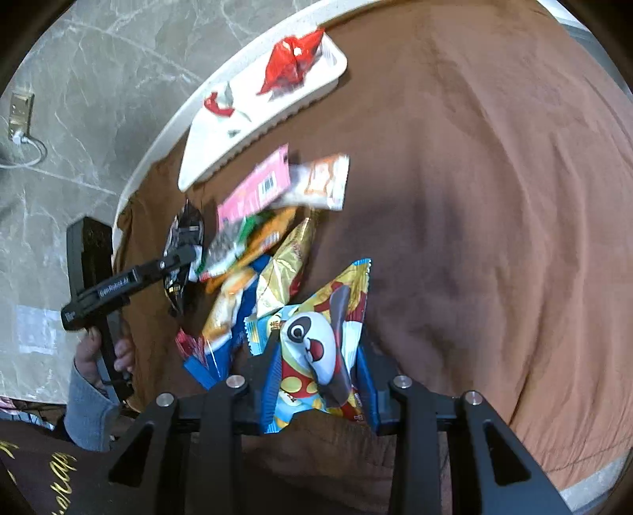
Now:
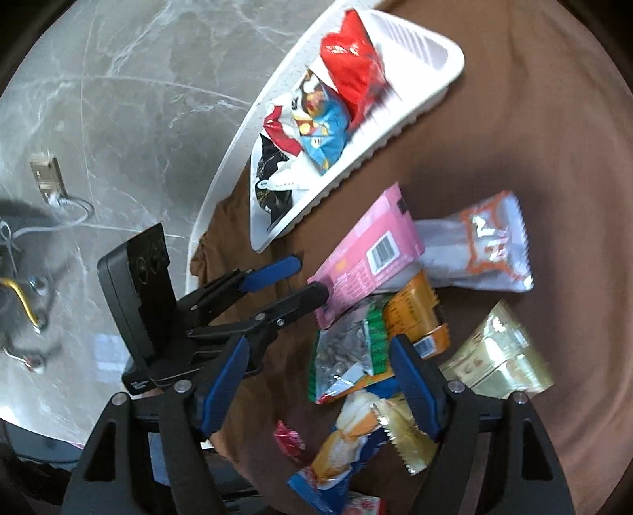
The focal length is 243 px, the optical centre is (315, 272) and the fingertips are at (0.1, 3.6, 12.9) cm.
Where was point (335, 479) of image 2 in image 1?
[219, 340]
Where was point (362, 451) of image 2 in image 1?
[238, 311]
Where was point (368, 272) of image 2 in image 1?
[256, 198]
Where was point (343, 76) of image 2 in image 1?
[271, 71]
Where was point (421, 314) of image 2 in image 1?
[281, 221]
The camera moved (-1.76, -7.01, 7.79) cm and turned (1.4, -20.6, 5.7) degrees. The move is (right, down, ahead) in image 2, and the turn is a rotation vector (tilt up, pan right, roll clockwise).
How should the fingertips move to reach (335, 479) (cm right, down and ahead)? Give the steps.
In image 1: (219, 340)
Lens distortion: too large to triangulate
Depth ≈ 11.4 cm
Right of the camera ≈ 1.3 cm
Down from the camera ≈ 13.3 cm
From the fingertips = (right, down, depth) − fingertips = (1.3, 13.3, 11.4) − (0.1, 3.6, 12.9) = (1.2, 9.7, -1.5) cm
If I closed now, would that point be between the fingertips? no
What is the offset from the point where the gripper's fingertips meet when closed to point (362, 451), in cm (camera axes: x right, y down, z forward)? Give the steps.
In image 1: (238, 311)
Lens distortion: too large to triangulate
Depth ≈ 11.6 cm
Right of the camera ≈ 2.9 cm
Down from the camera ≈ 10.8 cm
From the fingertips = (right, down, depth) − fingertips = (2.9, 10.8, 11.6) − (0.1, 3.6, 12.9) = (2.8, 7.2, -1.3) cm
If I closed now, would that point be between the fingertips? no
